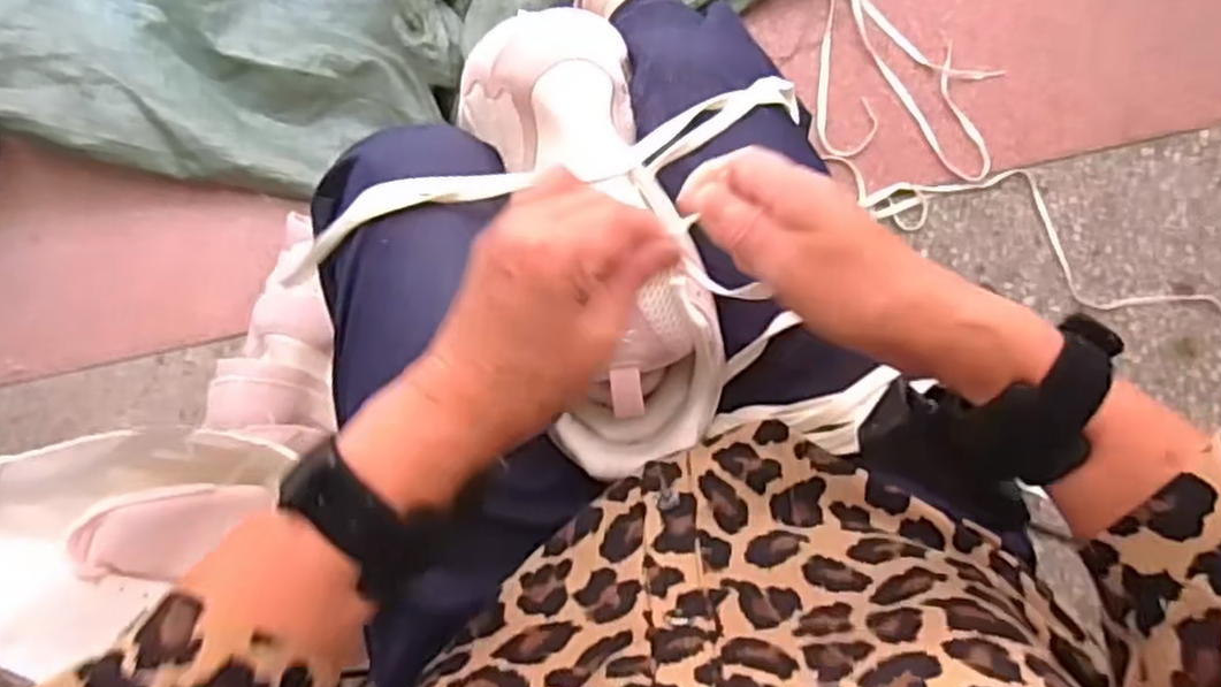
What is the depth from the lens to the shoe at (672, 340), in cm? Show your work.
Edges: (523, 12), (663, 457)
Real size across the line of sight: about 26.5 cm
Apparent size = sqrt((663 - 523)^2 + (457 - 12)^2) = 467 px
Focal length: about 840 px
Distance from the camera = focal length * real size / apparent size = 840 * 26.5 / 467 = 47.7 cm
